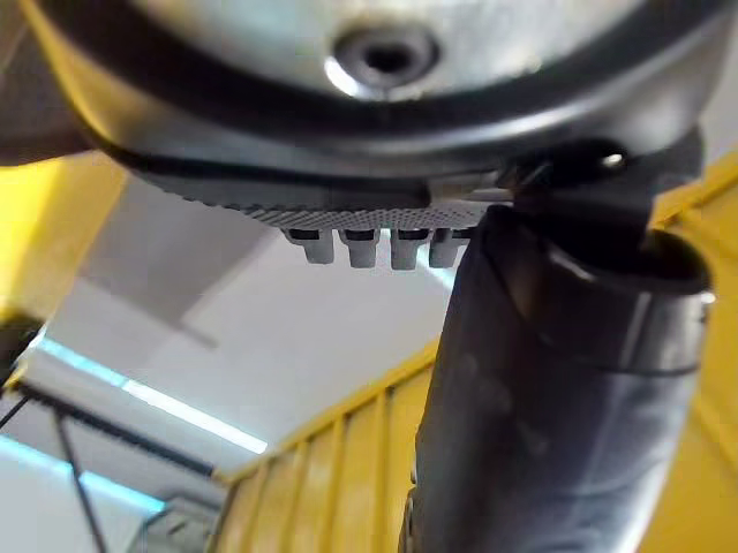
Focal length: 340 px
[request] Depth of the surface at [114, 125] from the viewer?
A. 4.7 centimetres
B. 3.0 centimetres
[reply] A.
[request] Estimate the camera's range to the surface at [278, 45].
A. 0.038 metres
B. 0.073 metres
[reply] A.
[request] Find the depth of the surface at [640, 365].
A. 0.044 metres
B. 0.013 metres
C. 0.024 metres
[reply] A.
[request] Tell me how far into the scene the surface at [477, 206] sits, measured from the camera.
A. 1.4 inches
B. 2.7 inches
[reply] B.
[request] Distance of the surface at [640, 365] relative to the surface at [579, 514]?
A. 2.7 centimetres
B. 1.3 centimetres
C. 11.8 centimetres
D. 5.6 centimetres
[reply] A.
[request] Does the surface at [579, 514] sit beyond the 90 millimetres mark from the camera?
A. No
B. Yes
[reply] A.
